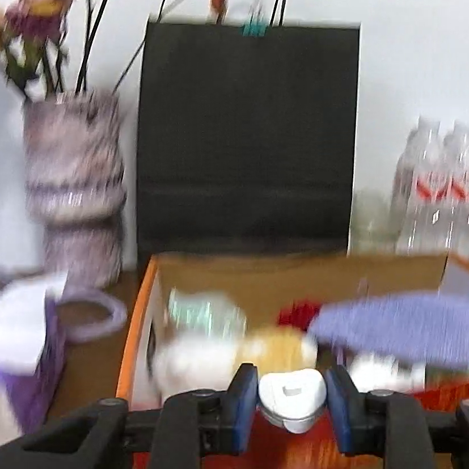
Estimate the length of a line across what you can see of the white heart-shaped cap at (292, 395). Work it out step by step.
Physical size ≈ 2.0 cm
Edge pixels: (289, 372), (297, 434)
Size in pixels = √((297 - 289)² + (434 - 372)²) = 63 px
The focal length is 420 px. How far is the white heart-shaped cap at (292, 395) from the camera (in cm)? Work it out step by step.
Depth = focal length × physical size / size in pixels = 420 × 2.0 / 63 = 13.3 cm
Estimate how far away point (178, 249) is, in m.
0.488
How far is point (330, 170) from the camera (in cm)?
48.2
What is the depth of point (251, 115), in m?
0.457
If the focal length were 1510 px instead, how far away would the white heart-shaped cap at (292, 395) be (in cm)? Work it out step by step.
Depth = focal length × physical size / size in pixels = 1510 × 2.0 / 63 = 47.9 cm
